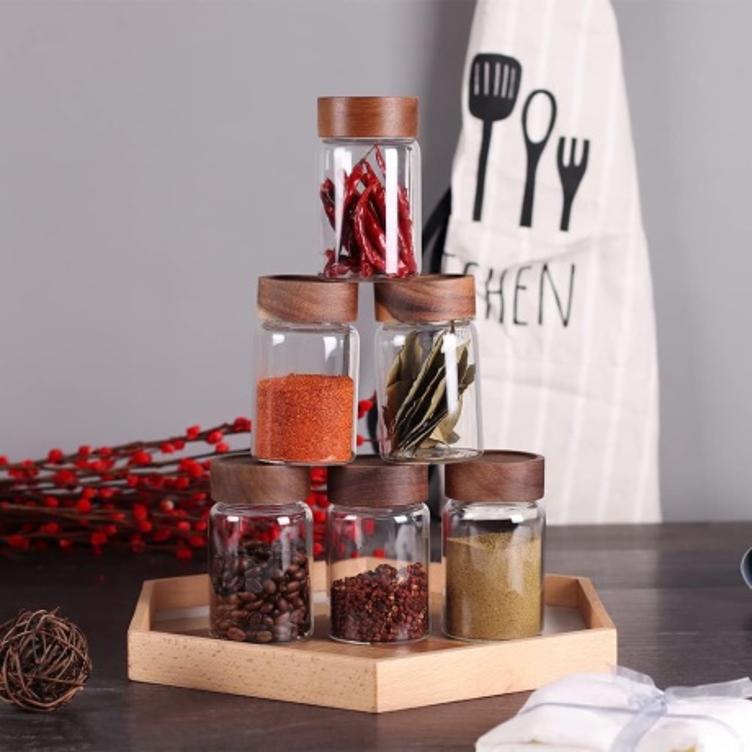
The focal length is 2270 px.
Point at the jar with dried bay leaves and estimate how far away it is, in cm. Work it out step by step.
Position in the image: (427, 370)
Opposite edges: (424, 275), (430, 463)
Size in pixels = √((430 - 424)² + (463 - 275)²) = 188 px
Real size ≈ 11.2 cm
Depth = focal length · real size / size in pixels = 2270 · 11.2 / 188 = 135.2 cm
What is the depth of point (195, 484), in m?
1.621
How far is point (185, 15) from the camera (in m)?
1.772
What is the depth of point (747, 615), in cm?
147.5
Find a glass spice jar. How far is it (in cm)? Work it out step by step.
Position in the image: (494, 546)
Opposite edges: (489, 640), (497, 452)
Size in pixels = √((497 - 489)² + (640 - 452)²) = 188 px
Real size ≈ 11.2 cm
Depth = focal length · real size / size in pixels = 2270 · 11.2 / 188 = 135.2 cm
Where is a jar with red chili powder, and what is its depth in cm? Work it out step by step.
Position in the image: (306, 371)
Opposite edges: (304, 463), (306, 277)
Size in pixels = √((306 - 304)² + (463 - 277)²) = 186 px
Real size ≈ 11.1 cm
Depth = focal length · real size / size in pixels = 2270 · 11.1 / 186 = 135.5 cm
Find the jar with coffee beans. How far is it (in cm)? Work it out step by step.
Position in the image: (260, 551)
Opposite edges: (254, 458), (264, 643)
Size in pixels = √((264 - 254)² + (643 - 458)²) = 185 px
Real size ≈ 11.0 cm
Depth = focal length · real size / size in pixels = 2270 · 11.0 / 185 = 135.0 cm
